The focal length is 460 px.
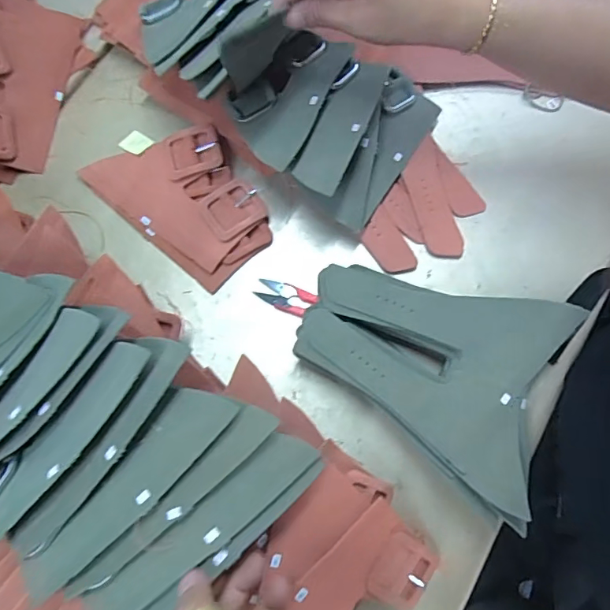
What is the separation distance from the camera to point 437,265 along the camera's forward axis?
410 millimetres

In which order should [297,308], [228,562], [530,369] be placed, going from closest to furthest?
[228,562], [530,369], [297,308]

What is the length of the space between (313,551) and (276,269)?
222 millimetres

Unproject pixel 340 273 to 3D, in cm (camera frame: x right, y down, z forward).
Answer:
(2.8, -2.5, 37.0)

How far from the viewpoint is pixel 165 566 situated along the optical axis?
0.862ft

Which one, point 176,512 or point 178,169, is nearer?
point 176,512

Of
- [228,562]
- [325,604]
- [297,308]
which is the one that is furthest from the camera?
[297,308]

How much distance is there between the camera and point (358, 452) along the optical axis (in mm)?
373

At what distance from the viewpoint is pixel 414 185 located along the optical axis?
41.5 cm

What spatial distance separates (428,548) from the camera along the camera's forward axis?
1.156 feet

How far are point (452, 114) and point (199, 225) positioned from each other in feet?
0.859

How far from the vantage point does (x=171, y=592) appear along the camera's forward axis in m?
0.256

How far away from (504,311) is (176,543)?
27.4 centimetres

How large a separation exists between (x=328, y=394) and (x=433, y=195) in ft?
0.656

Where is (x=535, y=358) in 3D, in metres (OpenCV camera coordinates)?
(0.172, 0.040, 0.346)

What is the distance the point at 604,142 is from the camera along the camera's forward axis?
1.430 feet

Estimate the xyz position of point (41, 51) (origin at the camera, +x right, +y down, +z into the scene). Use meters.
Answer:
(-0.251, -0.241, 0.442)

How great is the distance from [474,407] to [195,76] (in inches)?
12.87

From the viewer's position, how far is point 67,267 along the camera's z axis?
33.8cm

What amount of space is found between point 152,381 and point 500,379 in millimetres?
246

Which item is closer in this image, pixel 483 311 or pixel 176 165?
pixel 483 311

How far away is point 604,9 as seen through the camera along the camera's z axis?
1.022 ft
